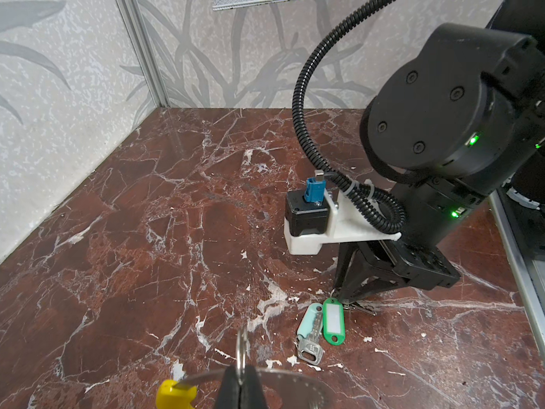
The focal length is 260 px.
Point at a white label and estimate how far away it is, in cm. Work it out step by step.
Pixel: (332, 307)
Opposite edges: (332, 303), (333, 333)
Span in the image = sqrt((333 - 332)^2 + (333 - 303)^2) = 30 px
Real span ≈ 3.1 cm
Depth = focal length * real span / span in the image = 260 * 3.1 / 30 = 26.9 cm
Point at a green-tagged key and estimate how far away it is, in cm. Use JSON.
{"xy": [334, 333], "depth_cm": 27.3}
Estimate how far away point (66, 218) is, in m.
0.482
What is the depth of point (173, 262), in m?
0.377
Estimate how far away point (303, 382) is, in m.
0.258
